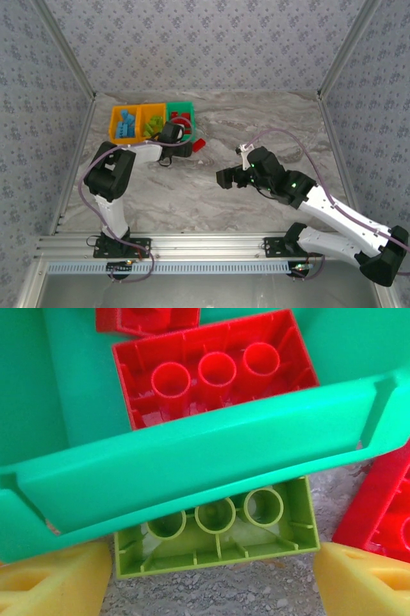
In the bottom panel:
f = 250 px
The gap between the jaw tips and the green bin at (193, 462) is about 48 millimeters.
